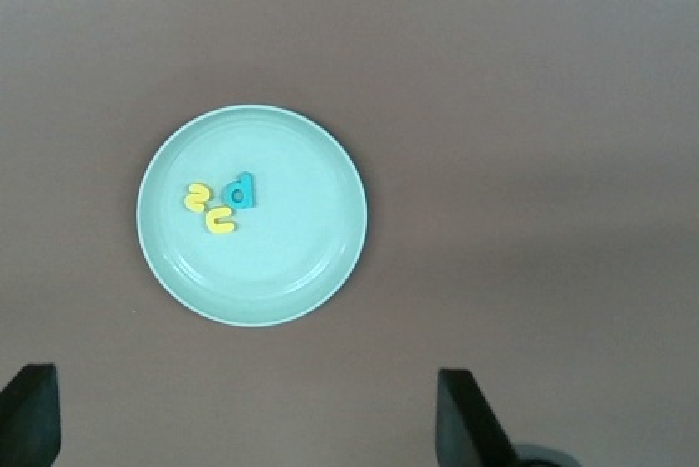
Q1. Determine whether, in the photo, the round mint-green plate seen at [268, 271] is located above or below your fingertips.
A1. Above.

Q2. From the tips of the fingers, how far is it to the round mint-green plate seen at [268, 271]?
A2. 16.7 in.

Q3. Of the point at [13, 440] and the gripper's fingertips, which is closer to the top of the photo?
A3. The gripper's fingertips.

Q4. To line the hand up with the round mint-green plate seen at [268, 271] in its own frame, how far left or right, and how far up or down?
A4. Left: 0.4 in / down: 4.0 in.

